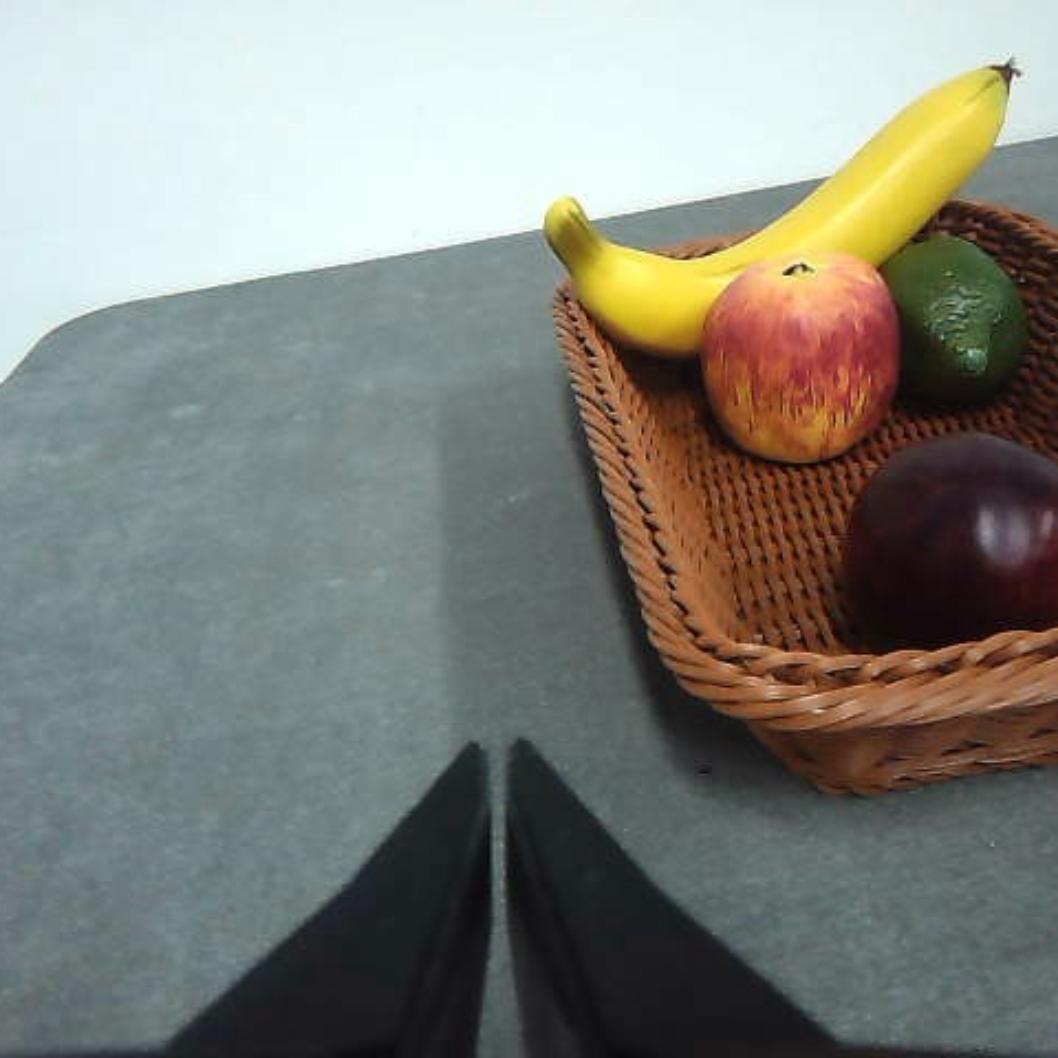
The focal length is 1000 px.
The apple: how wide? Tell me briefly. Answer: Roughly 6.8 cm.
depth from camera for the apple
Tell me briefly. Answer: 34.0 cm or so.
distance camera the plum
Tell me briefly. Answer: Approximately 24.3 cm.
